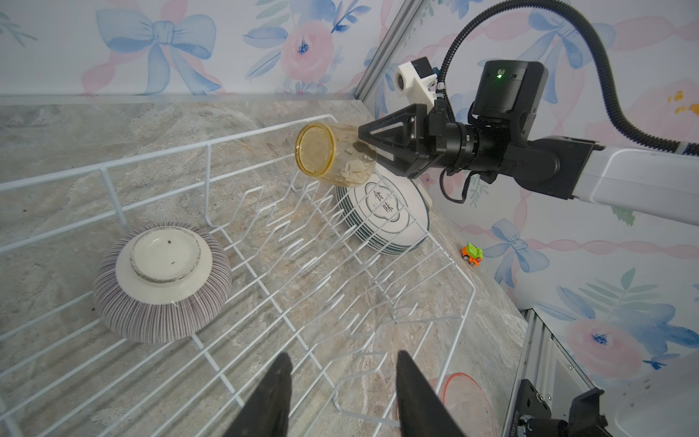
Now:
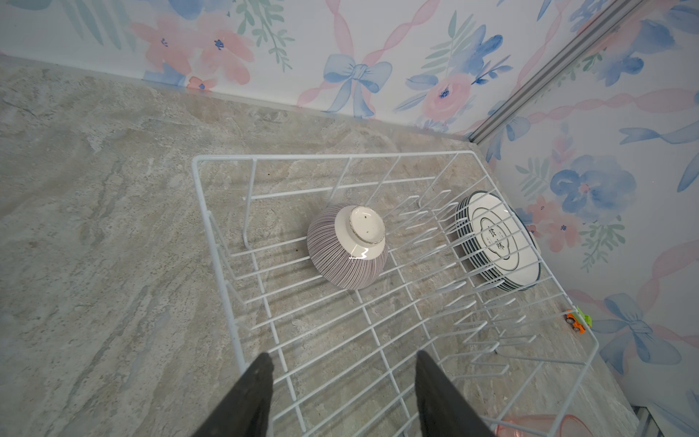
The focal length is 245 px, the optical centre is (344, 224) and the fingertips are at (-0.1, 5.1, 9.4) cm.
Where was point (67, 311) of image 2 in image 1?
out of view
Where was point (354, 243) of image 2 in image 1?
[149, 287]
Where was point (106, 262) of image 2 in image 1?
out of view
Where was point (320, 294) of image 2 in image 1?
[143, 355]
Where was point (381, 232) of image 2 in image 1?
[194, 257]
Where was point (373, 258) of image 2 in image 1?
[190, 295]
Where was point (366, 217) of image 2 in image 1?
[170, 241]
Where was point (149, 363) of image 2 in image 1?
out of view
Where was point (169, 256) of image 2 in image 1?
out of view
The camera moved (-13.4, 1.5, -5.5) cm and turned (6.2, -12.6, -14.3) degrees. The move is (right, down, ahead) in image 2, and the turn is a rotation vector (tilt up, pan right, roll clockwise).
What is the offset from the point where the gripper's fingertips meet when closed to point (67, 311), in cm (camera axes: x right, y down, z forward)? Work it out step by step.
Match in image 1: out of view, so can't triangulate
Depth by eye ≈ 20.7 cm
Right of the camera ≈ -23.4 cm
Down from the camera ≈ 6.9 cm
Offset = (right, down, depth) - fingertips = (-23.4, 6.9, 20.7) - (-0.1, 5.1, 9.4) = (-23.3, 1.8, 11.3) cm
Between the fingers? no
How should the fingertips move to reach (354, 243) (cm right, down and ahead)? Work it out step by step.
Match in image 1: (149, 287)
Lens distortion: small
With the camera's turn undone = (149, 287) rotated by (-6.2, 12.6, 14.3) degrees = (211, 266)
Shift in x = 211 - 354 = -143 px
Pixels from centre = 211 - 344 = -133 px
Depth = (focal length · move right - pixels from centre · move ahead) / shift = (245 · (-13.4) - (-133) · (-5.5)) / (-143) = (-3283 - 731.5) / (-143) = -4014.5 / (-143) = 28.1 cm
Right of the camera = (x - centre x) · depth / focal length = (354 - 344) · 28.1 / 245 = 1.1 cm
Down from the camera = (y - centre y) · depth / focal length = (243 - 224) · 28.1 / 245 = 2.2 cm
Offset = (right, down, depth) - fingertips = (1.1, 2.2, 28.1) - (-0.1, 5.1, 9.4) = (1.2, -2.9, 18.7) cm
Between the fingers? no
